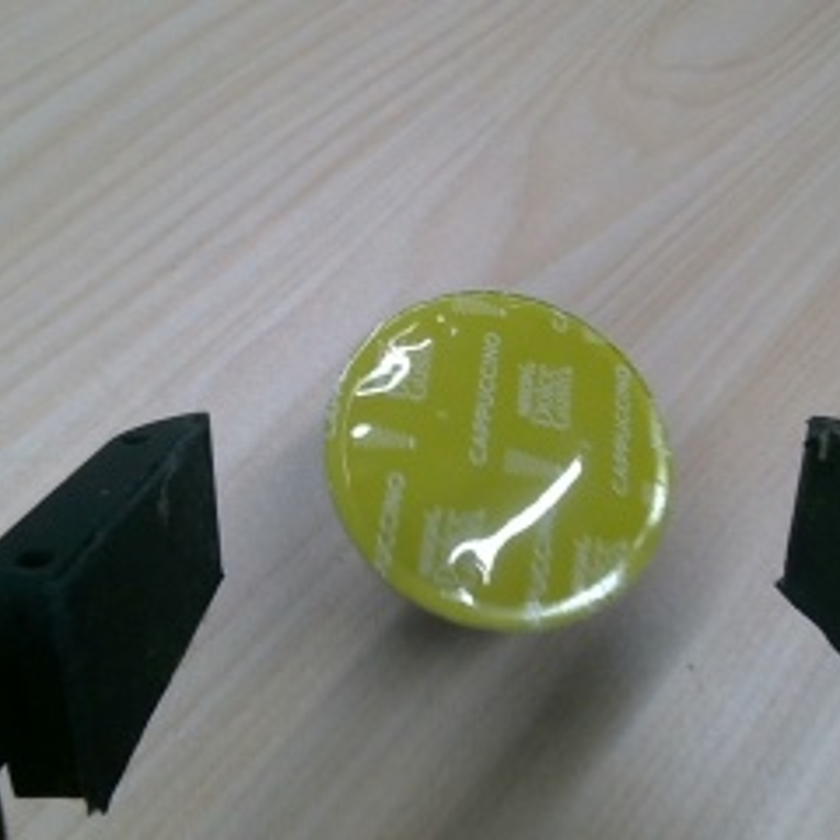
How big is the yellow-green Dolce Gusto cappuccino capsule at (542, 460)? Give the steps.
Physical size ≈ 5.0 cm
Edges: (327, 460), (666, 460)
Size in pixels = 666 - 327 = 339 px
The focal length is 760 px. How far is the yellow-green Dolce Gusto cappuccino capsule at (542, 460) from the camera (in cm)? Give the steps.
Depth = focal length · physical size / size in pixels = 760 · 5.0 / 339 = 11.2 cm
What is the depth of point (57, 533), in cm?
7.1
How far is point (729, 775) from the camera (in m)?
0.126
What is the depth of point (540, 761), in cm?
12.6
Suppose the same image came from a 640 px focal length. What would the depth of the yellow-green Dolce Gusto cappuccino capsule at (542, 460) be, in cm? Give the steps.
Depth = focal length · physical size / size in pixels = 640 · 5.0 / 339 = 9.4 cm
